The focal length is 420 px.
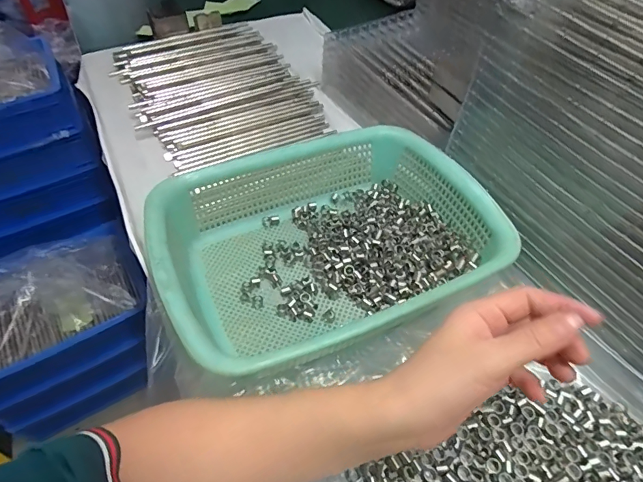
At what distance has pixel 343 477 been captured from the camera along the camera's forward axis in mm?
306

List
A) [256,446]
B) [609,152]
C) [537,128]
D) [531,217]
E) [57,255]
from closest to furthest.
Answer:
[256,446] → [609,152] → [537,128] → [531,217] → [57,255]

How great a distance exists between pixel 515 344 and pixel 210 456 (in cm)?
19.6

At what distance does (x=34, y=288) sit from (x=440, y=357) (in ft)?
3.16

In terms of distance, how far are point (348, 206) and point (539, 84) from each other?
221 millimetres

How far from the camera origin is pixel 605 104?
0.28m

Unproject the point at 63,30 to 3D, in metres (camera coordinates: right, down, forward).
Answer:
(-1.000, -0.817, 1.631)

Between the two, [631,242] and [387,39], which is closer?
[631,242]

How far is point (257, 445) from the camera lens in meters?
0.26

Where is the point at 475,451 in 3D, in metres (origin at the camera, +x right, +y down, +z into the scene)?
(0.115, 0.158, 0.315)

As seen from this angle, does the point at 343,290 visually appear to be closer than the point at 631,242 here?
No

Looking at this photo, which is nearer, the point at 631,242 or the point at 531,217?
the point at 631,242

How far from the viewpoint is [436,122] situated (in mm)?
486

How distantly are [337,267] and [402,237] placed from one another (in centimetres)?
7.3

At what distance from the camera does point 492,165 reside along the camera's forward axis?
0.39 meters

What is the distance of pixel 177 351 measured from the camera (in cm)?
36.5

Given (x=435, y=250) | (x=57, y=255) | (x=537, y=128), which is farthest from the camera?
(x=57, y=255)

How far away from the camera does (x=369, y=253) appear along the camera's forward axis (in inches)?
16.31

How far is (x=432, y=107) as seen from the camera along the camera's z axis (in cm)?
50.4

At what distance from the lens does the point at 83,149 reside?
1.00 meters

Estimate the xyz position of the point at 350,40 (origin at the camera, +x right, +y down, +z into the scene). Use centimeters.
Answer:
(4.1, -29.0, 60.8)

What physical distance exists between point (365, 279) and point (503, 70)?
21.5 cm

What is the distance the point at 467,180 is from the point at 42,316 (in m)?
0.90
